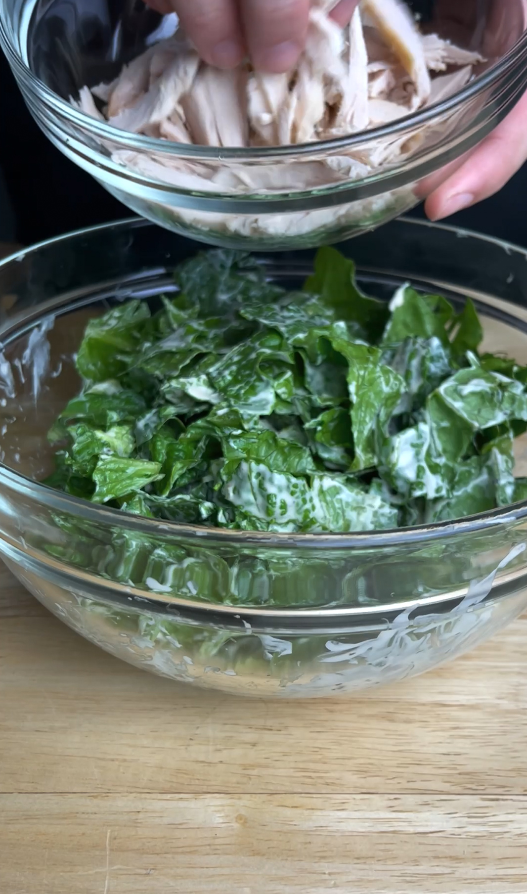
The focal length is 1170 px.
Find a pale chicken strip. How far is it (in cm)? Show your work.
Pixel: (356, 79)
Edge pixels: (353, 130), (357, 6)
Size in pixels = √((357 − 353)² + (130 − 6)²) = 124 px
Physical size ≈ 3.9 cm
Depth = focal length × physical size ÷ size in pixels = 1170 × 3.9 ÷ 124 = 36.8 cm
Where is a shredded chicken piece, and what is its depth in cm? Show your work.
Pixel: (217, 107)
Edge pixels: (216, 69), (218, 145)
Size in pixels = √((218 − 216)² + (145 − 69)²) = 76 px
Physical size ≈ 2.4 cm
Depth = focal length × physical size ÷ size in pixels = 1170 × 2.4 ÷ 76 = 36.9 cm
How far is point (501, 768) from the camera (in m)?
0.40
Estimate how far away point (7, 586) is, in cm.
45.9
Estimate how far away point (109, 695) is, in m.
0.42
